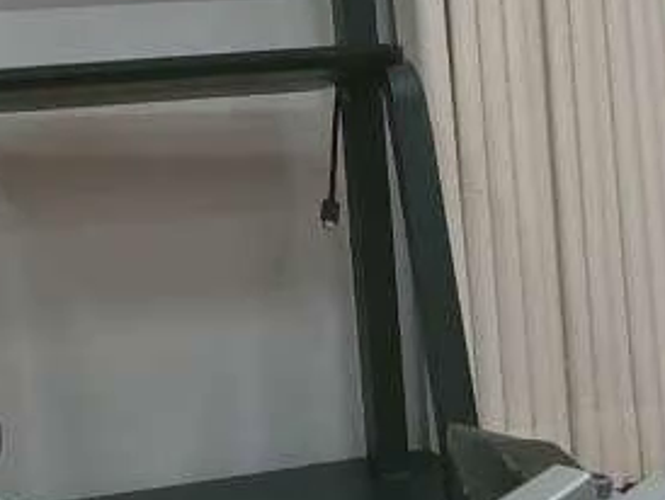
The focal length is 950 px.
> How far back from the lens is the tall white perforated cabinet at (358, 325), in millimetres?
Not in frame.
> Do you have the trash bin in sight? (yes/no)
No.
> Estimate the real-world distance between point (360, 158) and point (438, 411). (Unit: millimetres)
312
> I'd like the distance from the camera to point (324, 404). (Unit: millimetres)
1292
